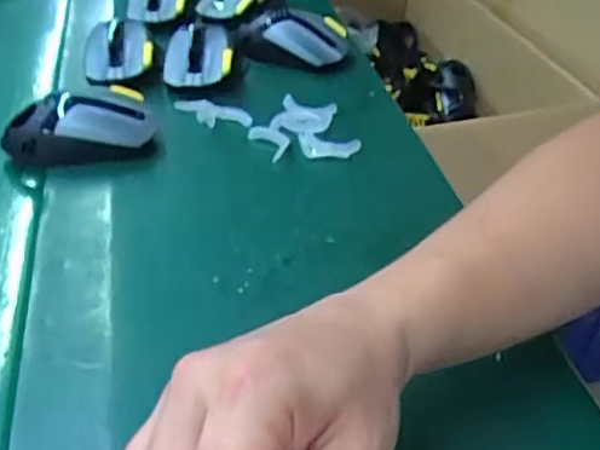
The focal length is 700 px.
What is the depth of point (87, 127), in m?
0.533
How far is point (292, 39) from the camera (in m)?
0.677
